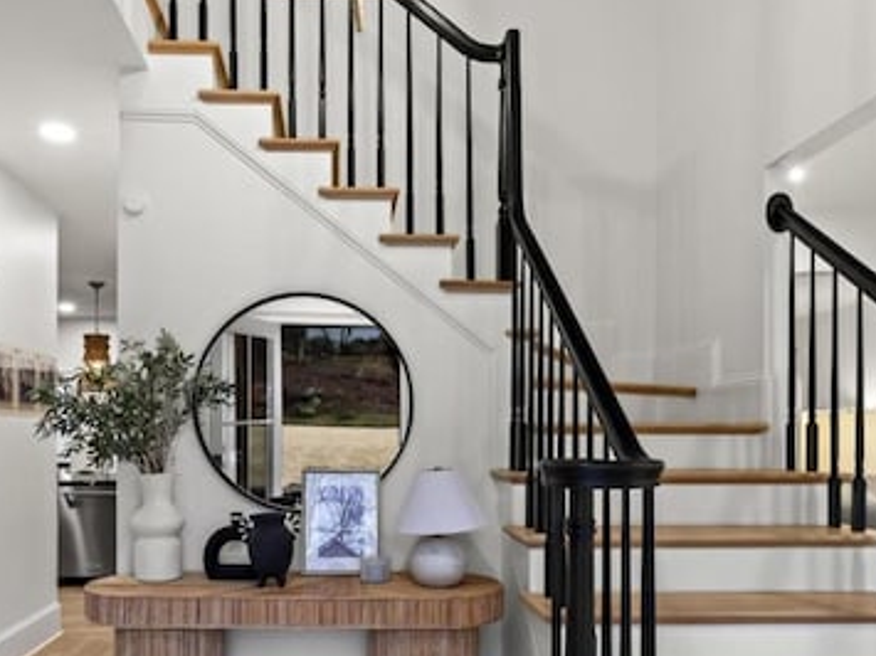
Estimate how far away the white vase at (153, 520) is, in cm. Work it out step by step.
Edge pixels: (156, 473), (156, 581)
True span ~ 38.0 cm
Apparent span = 581 - 473 = 108 px
Focal length ~ 820 px
Depth = focal length * true span / apparent span = 820 * 38.0 / 108 = 288.5 cm
